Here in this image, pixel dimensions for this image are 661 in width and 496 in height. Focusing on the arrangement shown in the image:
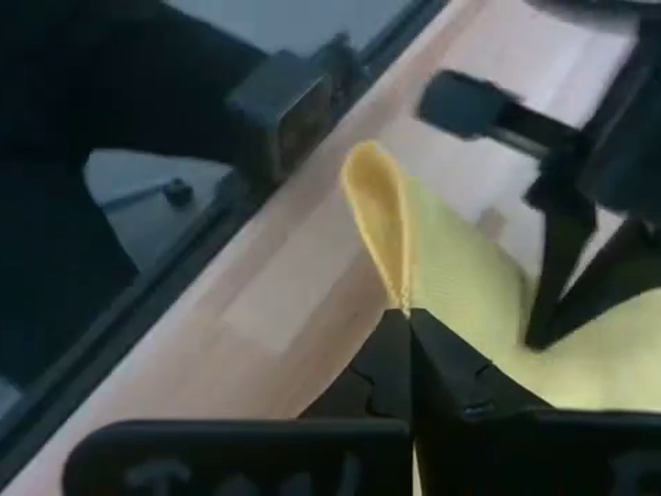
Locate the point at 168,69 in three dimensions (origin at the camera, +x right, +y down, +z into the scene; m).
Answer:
(-0.092, -0.102, 0.262)

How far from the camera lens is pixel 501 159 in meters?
0.260

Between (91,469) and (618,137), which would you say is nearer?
(91,469)

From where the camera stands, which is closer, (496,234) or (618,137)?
(618,137)

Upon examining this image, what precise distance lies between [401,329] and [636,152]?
2.83 inches

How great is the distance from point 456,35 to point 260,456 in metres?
0.322

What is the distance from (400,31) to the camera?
29.1 centimetres

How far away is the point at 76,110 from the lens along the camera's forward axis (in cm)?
25.1

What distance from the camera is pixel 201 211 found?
0.222m

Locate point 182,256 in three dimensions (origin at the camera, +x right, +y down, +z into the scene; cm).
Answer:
(-6.8, 0.4, 21.2)

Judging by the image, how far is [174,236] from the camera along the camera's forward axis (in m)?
0.216

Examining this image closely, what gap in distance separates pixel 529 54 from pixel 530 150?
0.603ft

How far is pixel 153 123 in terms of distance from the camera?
9.67 inches

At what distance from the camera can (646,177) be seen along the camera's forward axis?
0.104 meters

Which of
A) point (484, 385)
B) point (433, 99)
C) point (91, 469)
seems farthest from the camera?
point (433, 99)

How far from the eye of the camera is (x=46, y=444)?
6.92 inches

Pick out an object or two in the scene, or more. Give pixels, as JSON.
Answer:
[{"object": "towel", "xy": [395, 281]}]

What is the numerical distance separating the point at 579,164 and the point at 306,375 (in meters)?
0.137
